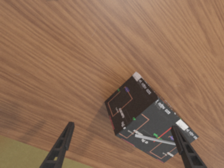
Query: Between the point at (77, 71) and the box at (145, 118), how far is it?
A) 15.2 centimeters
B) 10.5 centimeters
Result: B)
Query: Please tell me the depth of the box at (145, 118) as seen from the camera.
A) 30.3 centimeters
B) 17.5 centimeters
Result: B)
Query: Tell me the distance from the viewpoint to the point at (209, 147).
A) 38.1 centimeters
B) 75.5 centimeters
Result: A)
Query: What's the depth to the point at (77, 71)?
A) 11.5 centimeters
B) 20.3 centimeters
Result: B)
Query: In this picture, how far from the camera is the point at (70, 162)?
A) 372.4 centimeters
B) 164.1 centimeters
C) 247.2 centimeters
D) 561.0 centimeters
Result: B)
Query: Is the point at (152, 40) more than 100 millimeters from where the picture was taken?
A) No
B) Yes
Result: B)
